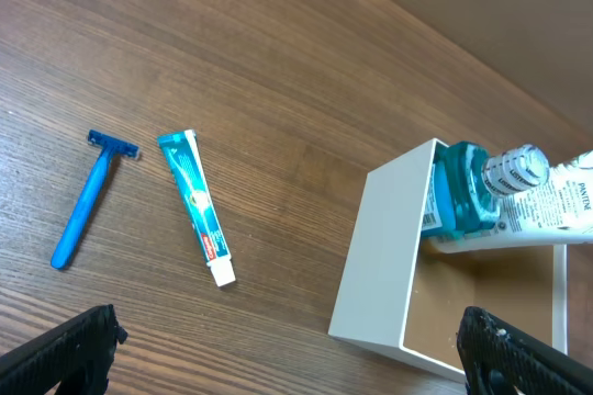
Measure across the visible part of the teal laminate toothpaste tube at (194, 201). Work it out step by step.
Real size ≈ 14.1 cm
Edges: (175, 133), (219, 285)
Apparent size = √((219 - 175)² + (285 - 133)²) = 158 px
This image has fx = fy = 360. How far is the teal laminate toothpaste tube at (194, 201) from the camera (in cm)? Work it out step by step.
Distance = focal length · real size / apparent size = 360 · 14.1 / 158 = 32.1 cm
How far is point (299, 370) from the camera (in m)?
0.321
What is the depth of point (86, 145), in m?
0.298
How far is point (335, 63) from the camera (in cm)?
43.5
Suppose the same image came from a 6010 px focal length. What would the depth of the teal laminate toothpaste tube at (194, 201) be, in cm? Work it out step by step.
Distance = focal length · real size / apparent size = 6010 · 14.1 / 158 = 536.3 cm
